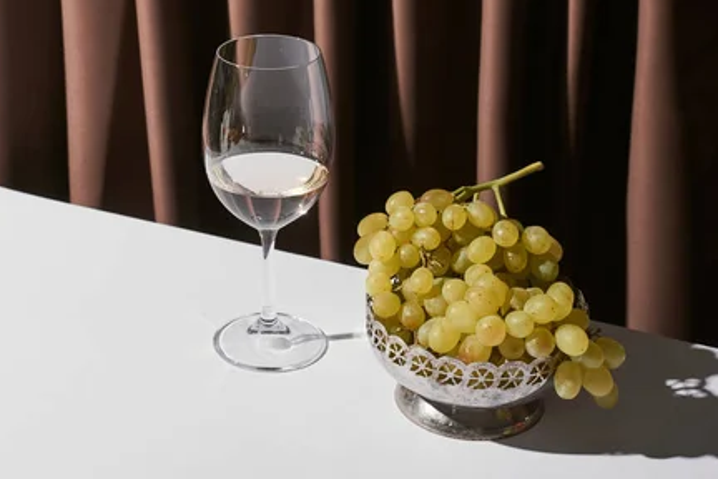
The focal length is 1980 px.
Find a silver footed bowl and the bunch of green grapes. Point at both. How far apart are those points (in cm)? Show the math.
Silver footed bowl: at (457, 373), depth ~ 116.2 cm
Bunch of green grapes: at (481, 286), depth ~ 117.0 cm
Gap in the image plane ~ 5.2 cm
Depth gap = 117.0 - 116.2 = 0.8 cm
Total distance = sqrt(gap in the image plane**2 + depth gap**2) = sqrt(5.2**2 + 0.8**2) = 5.3 cm
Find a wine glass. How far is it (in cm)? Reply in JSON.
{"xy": [270, 175], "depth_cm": 127.1}
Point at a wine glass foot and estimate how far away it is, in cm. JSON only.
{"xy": [270, 343], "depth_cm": 130.2}
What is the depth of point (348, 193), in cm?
169.7
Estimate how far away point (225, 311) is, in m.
1.350
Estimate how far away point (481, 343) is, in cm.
115.6
